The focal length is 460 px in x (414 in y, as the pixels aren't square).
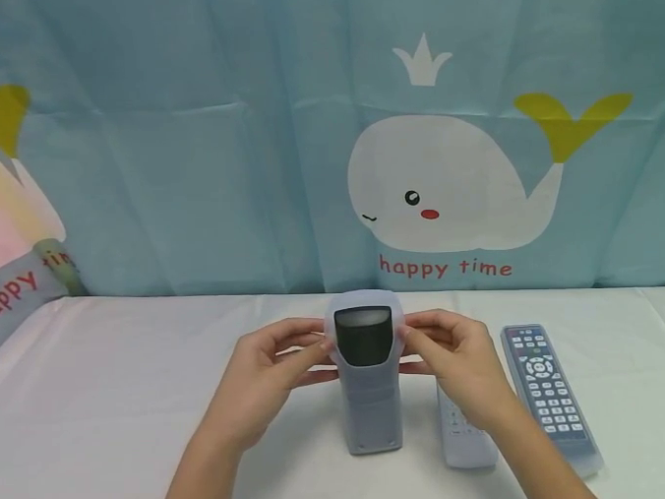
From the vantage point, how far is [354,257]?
0.63m

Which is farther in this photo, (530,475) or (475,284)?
(475,284)

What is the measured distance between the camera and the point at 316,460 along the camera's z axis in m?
0.47

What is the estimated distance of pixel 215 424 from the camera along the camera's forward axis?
34.7 cm

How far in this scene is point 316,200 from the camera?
565 millimetres

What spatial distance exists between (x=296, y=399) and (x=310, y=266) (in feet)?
0.65

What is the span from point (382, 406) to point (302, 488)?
11.8cm

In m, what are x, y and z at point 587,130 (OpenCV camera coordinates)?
(0.265, -0.140, 0.441)

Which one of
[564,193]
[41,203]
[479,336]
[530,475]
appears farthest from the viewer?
[41,203]

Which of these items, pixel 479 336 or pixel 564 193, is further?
pixel 564 193

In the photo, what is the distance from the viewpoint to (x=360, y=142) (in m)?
0.51

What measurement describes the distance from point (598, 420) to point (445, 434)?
173 millimetres

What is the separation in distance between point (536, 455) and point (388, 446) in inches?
6.91

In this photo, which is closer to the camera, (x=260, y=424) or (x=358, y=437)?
(x=260, y=424)

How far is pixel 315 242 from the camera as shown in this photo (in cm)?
60.6

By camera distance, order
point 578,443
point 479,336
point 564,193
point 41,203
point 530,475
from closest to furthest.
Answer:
point 530,475 < point 479,336 < point 578,443 < point 564,193 < point 41,203

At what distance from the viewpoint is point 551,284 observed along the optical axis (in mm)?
617

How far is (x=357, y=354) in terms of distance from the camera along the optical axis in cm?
40.1

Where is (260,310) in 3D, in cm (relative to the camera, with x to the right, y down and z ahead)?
(-9.7, 9.4, 65.8)

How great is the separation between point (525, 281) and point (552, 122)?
0.879ft

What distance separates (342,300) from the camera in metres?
0.41

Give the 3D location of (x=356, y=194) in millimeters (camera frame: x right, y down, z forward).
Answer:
(29, -74, 562)

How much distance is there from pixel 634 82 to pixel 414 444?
46.3 centimetres
